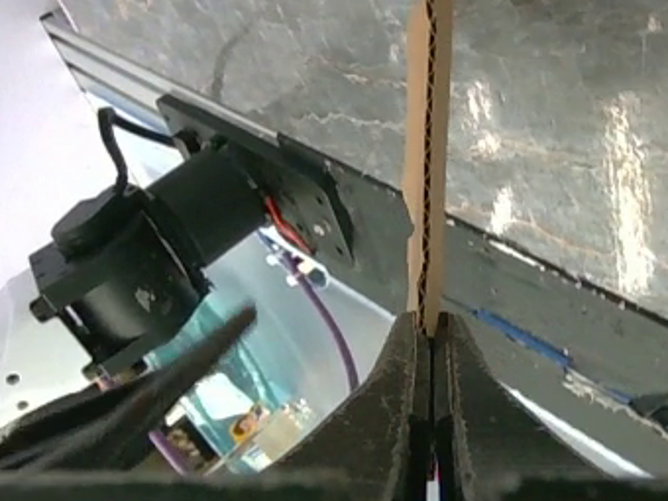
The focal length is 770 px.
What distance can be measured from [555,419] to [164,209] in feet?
0.835

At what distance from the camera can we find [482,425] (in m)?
0.089

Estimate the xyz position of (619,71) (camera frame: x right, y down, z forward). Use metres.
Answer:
(0.086, -0.054, 0.221)

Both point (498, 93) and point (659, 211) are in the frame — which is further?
point (498, 93)

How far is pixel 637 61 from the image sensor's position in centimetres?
21.3

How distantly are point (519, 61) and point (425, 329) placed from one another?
0.504ft

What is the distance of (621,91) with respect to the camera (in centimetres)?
22.5

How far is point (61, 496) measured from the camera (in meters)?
0.036

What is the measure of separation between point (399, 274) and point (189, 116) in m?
0.191

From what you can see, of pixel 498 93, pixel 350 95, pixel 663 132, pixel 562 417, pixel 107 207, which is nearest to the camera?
pixel 663 132

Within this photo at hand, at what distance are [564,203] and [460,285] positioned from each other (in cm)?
11.8

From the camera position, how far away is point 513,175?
299mm

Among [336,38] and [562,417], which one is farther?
[562,417]

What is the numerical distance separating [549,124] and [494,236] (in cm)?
8.7

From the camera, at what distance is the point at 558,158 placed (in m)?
0.270

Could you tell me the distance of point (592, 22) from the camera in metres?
0.218

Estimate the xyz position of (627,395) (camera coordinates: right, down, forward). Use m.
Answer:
(0.131, 0.065, 0.330)

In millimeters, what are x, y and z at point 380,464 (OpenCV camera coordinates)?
(5, 22, 79)

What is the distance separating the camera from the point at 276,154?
0.464 metres

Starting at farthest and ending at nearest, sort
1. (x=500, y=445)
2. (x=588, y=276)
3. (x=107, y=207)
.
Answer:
(x=107, y=207), (x=588, y=276), (x=500, y=445)

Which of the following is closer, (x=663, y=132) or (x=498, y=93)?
(x=663, y=132)

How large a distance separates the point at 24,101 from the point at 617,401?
59.1cm

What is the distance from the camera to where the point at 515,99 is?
0.877 feet
